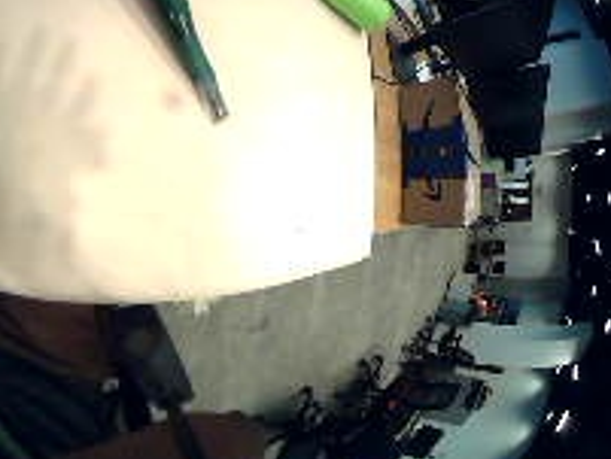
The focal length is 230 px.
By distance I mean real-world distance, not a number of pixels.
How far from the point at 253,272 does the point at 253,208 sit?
69 millimetres

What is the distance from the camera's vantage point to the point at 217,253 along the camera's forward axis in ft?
0.701

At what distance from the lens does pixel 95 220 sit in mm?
129

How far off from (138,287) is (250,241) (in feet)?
0.374

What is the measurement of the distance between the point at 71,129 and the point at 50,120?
1.8cm

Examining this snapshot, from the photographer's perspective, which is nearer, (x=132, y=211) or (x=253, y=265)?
(x=132, y=211)

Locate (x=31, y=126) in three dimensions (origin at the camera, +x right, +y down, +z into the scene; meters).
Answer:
(-0.184, -0.055, 0.077)

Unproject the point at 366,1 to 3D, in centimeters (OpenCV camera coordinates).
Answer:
(12.2, -33.6, 25.5)

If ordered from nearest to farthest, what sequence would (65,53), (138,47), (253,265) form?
(65,53) → (138,47) → (253,265)

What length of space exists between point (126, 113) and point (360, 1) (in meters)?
0.373

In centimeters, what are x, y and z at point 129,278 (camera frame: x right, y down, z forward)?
(-13.5, 4.9, 15.8)

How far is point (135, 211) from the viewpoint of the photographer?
15.0cm

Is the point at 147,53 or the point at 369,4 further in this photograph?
the point at 369,4

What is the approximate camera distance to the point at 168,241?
0.176 meters

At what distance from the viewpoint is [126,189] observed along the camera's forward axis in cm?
14.1

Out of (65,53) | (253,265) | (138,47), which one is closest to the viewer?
(65,53)

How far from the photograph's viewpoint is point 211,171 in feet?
0.618

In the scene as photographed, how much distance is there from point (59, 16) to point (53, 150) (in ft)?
0.371

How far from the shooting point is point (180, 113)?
0.511 ft

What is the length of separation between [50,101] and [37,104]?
0.010 meters

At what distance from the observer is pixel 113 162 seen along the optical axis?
129 mm

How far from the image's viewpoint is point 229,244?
0.725ft

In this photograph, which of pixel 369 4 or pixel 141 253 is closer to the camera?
pixel 141 253
